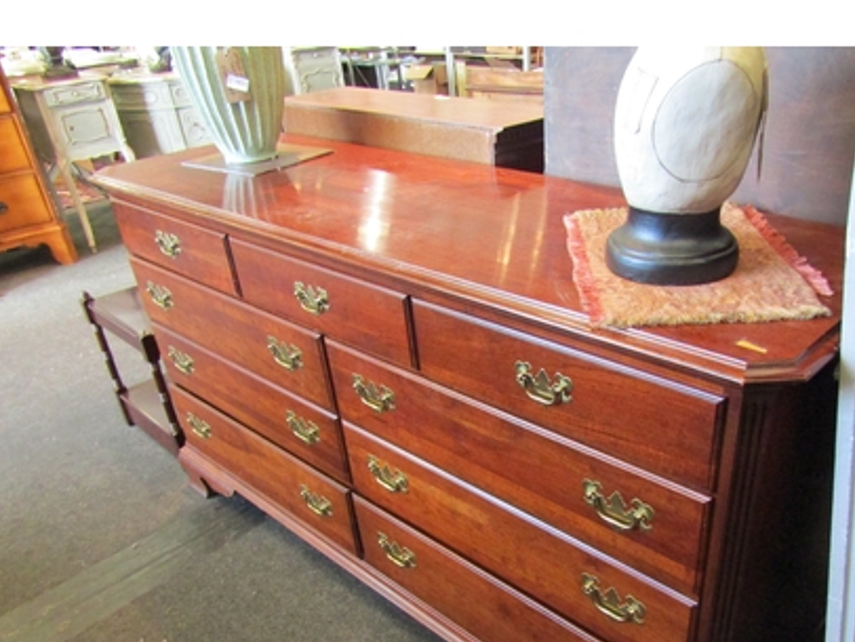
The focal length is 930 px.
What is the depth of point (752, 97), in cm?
120.6
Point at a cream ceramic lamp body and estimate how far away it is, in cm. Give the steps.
Position in the image: (683, 158)
Edge pixels: (660, 283), (704, 47)
Span in the image = √((704 - 660)² + (283 - 47)²) = 240 px
Actual span ≈ 31.7 cm
Distance from the camera = focal length · actual span / span in the image = 930 · 31.7 / 240 = 122.8 cm
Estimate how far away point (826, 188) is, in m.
1.51
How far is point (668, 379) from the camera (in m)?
1.25
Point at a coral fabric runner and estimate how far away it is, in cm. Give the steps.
Position in the image: (698, 304)
Edge pixels: (573, 272), (828, 285)
Span in the image = √((828 - 573)² + (285 - 272)²) = 255 px
Actual span ≈ 35.7 cm
Distance from the camera = focal length · actual span / span in the image = 930 · 35.7 / 255 = 130.2 cm
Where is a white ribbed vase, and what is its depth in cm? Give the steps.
Position in the image: (236, 116)
Edge pixels: (201, 47), (272, 156)
Span in the image = √((272 - 201)² + (156 - 47)²) = 130 px
Actual span ≈ 27.8 cm
Distance from the camera = focal length · actual span / span in the image = 930 · 27.8 / 130 = 198.9 cm
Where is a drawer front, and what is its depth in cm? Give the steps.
Position in the image: (529, 468)
Edge pixels: (331, 367), (698, 552)
Span in the image = √((698 - 331)² + (552 - 367)²) = 411 px
Actual span ≈ 65.6 cm
Distance from the camera = focal length · actual span / span in the image = 930 · 65.6 / 411 = 148.4 cm
